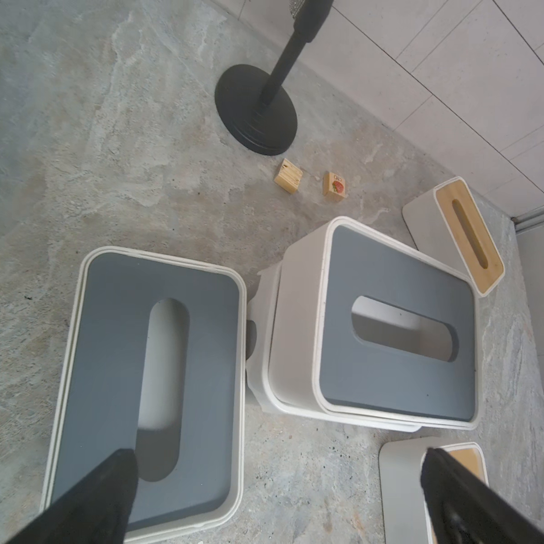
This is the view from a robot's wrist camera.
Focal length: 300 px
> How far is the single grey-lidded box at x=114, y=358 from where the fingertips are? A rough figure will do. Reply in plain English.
The Euclidean distance from the gripper fingertips to the single grey-lidded box at x=114, y=358 is 0.16 m.
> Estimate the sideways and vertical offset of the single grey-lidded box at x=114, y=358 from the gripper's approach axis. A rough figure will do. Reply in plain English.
The in-plane displacement from the gripper axis to the single grey-lidded box at x=114, y=358 amounts to 0.11 m to the left and 0.05 m down.
